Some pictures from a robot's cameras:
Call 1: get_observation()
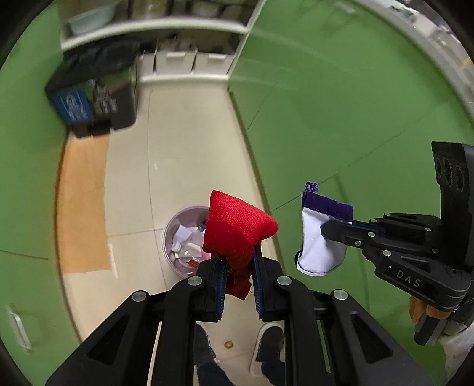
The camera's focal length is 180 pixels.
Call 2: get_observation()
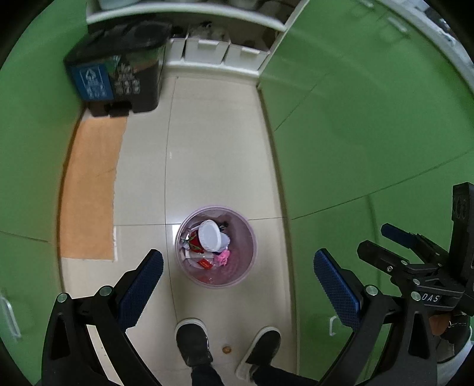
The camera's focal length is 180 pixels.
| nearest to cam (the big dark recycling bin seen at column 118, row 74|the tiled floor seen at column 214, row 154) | the big dark recycling bin |
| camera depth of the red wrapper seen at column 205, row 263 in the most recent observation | 57.7 centimetres |
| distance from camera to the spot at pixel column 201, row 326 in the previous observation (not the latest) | 53.6 centimetres |
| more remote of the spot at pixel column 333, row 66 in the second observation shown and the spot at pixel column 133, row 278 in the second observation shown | the spot at pixel column 333, row 66 in the second observation shown |
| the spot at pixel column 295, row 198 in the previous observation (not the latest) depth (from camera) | 58.4 centimetres |
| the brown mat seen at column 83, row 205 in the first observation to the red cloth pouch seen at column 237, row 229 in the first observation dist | 78.4 centimetres |
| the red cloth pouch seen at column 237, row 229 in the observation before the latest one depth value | 9.7 centimetres |
